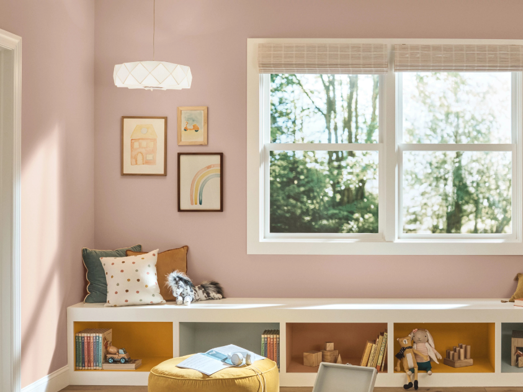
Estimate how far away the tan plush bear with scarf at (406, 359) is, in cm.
356.1
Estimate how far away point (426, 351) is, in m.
3.652
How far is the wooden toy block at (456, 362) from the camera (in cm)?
372.3
